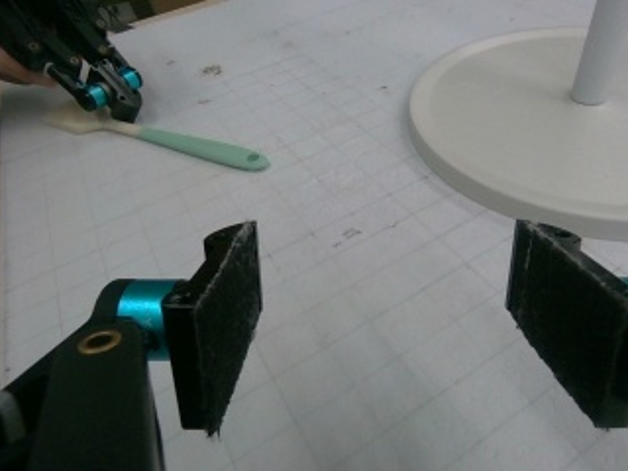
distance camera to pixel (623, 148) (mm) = 202
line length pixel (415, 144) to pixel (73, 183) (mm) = 214
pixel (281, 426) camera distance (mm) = 148
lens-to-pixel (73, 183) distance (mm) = 278
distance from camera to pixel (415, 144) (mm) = 246
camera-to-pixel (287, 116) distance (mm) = 295
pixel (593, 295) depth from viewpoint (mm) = 69
